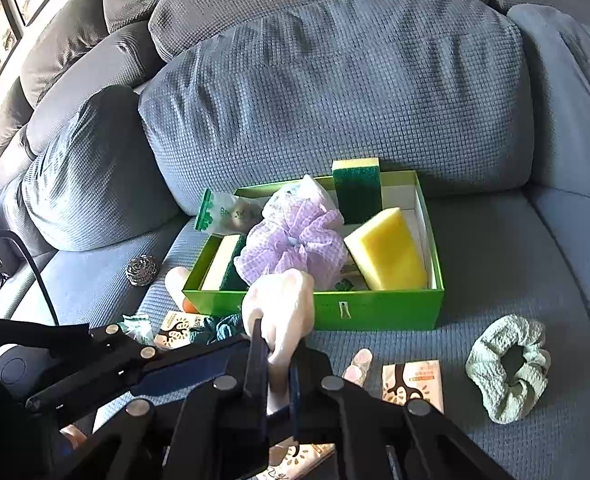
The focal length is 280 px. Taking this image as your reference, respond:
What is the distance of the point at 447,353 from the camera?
0.23m

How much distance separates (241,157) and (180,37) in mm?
342

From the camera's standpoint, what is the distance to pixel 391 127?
334mm

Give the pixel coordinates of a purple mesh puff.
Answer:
[295,242]

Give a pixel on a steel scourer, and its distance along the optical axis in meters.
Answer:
(142,270), 0.438 meters

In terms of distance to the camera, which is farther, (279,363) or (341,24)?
(341,24)

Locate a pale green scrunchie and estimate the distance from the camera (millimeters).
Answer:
(505, 371), 192 millimeters

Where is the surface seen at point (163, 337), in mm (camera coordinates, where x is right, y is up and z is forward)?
(-164, -121, 311)

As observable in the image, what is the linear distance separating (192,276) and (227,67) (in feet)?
1.00

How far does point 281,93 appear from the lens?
356 mm

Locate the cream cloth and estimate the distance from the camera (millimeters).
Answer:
(281, 302), 104 millimeters

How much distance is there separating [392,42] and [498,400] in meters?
0.41

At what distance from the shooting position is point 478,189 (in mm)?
372

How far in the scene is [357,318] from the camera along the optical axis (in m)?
0.27

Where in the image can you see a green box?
(368, 309)

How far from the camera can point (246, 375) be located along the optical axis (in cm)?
8.0

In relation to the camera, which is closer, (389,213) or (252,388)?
(252,388)

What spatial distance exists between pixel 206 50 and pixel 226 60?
0.202ft

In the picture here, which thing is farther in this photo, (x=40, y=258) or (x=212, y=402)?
(x=40, y=258)

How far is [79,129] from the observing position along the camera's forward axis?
0.40 m

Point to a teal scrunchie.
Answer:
(221, 325)

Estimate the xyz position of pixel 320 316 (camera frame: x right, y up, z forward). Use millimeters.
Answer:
(26, -76, 276)

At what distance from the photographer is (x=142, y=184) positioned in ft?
1.64
